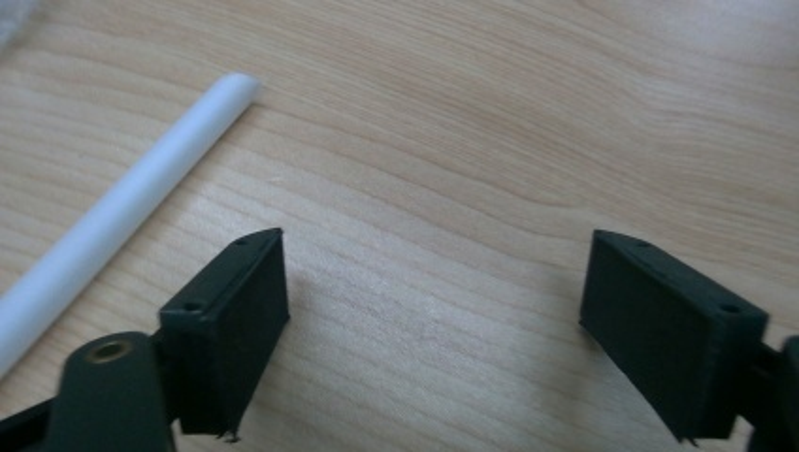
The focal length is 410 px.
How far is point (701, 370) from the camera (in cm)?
6.1
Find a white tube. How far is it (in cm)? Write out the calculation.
Location: (123, 206)
Opposite edges: (97, 202), (132, 233)
Apparent span = √((132 − 97)² + (233 − 202)²) = 47 px
Physical span ≈ 1.2 cm
Distance from the camera = focal length × physical span / apparent span = 410 × 1.2 / 47 = 10.5 cm
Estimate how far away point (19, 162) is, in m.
0.123
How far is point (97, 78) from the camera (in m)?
0.137
